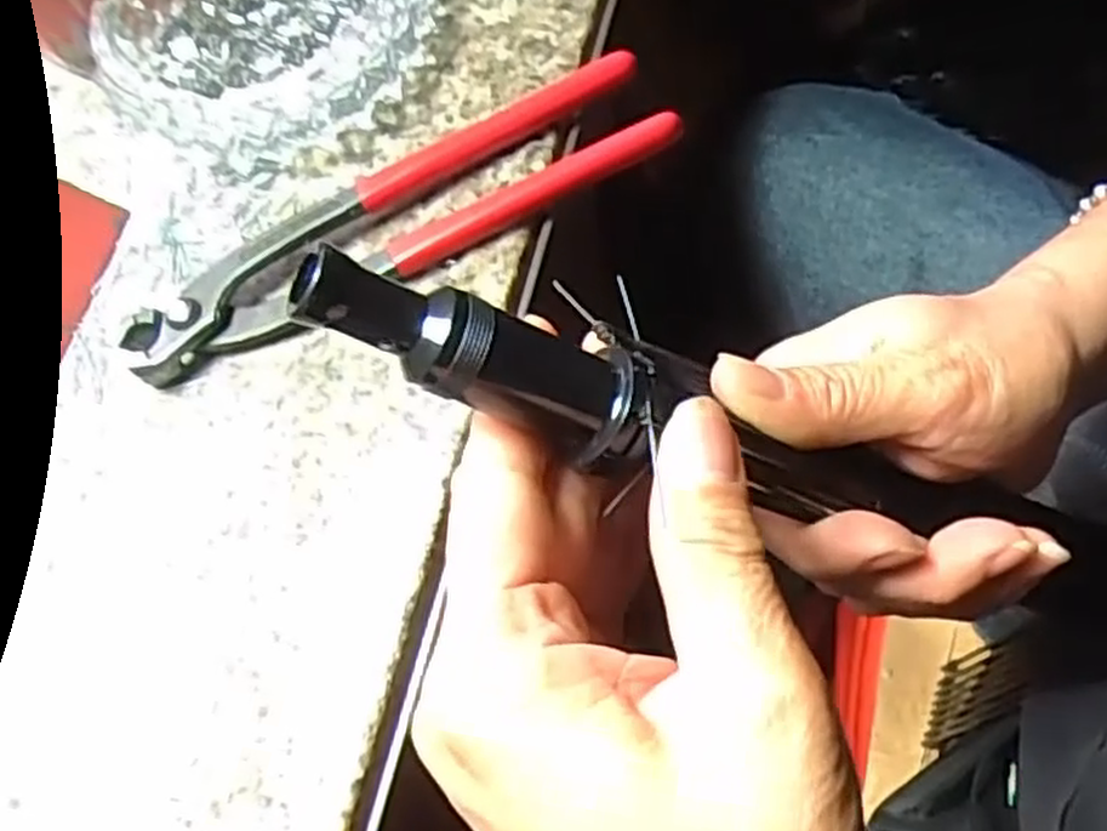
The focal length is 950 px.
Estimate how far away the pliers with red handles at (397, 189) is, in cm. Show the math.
Endpoints: (138, 377), (664, 114)
True size ≈ 20.1 cm
Size in pixels = √((664 − 138)² + (377 − 114)²) = 588 px
Distance from the camera = focal length × true size / size in pixels = 950 × 20.1 / 588 = 32.5 cm
